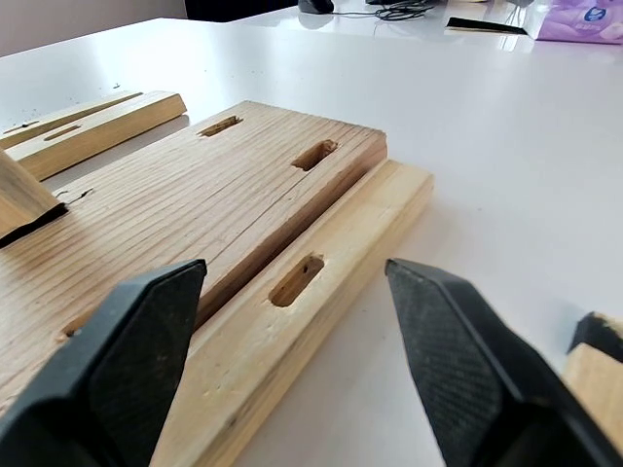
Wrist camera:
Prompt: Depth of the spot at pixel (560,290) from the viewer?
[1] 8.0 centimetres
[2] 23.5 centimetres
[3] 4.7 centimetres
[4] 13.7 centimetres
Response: 4

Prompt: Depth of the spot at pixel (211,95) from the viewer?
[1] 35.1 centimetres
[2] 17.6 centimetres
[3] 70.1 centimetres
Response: 1

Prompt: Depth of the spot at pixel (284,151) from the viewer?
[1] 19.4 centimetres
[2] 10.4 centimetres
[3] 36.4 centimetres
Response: 1

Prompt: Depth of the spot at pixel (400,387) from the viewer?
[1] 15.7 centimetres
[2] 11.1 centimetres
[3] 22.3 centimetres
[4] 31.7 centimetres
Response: 2

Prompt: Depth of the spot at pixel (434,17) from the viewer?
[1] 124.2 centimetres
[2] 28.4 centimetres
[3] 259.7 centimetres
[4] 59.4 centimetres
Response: 4

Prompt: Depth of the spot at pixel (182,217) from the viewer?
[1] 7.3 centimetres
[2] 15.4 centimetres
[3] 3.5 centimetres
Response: 2

